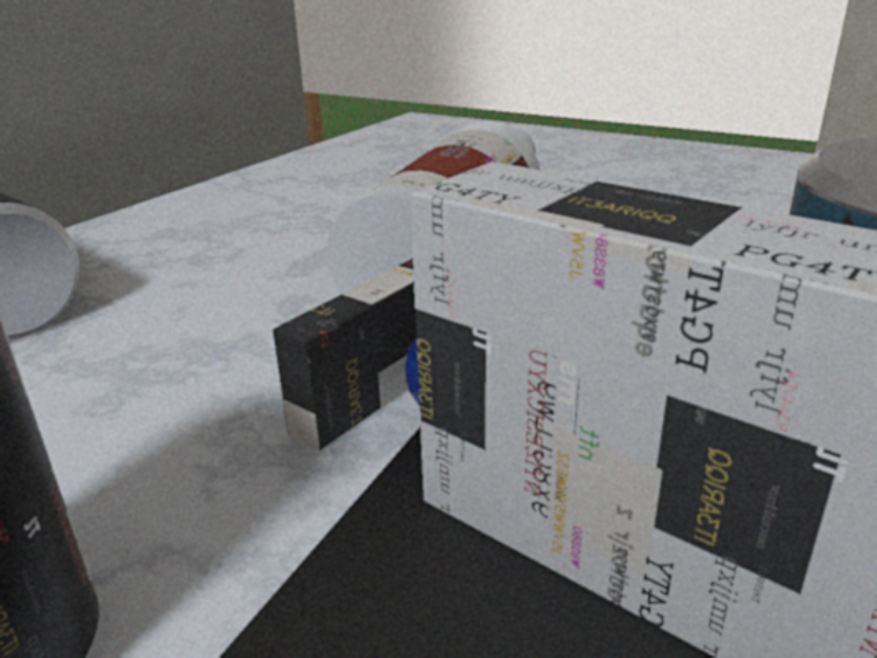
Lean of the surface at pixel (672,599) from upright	0°
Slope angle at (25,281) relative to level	90°
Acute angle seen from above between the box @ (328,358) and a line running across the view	53°
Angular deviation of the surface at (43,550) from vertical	0°
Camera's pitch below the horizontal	28°
